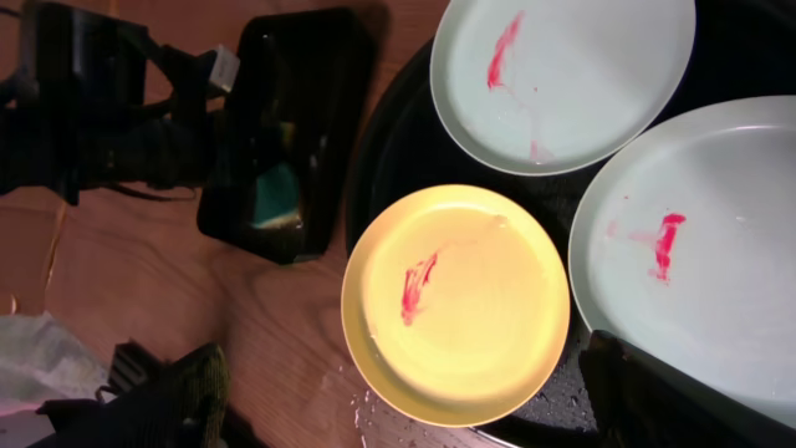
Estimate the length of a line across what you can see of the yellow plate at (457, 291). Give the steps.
Actual size ≈ 18.4 cm
Opposite edges: (342, 306), (569, 306)
Size in the image = 569 - 342 = 227 px
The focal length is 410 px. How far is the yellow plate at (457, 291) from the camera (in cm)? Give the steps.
Distance = focal length · actual size / size in the image = 410 · 18.4 / 227 = 33.2 cm
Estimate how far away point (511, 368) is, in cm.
29.9
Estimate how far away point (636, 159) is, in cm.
27.0
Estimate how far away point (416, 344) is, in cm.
33.7
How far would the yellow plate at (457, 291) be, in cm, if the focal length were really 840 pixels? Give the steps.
Distance = focal length · actual size / size in the image = 840 · 18.4 / 227 = 68.1 cm
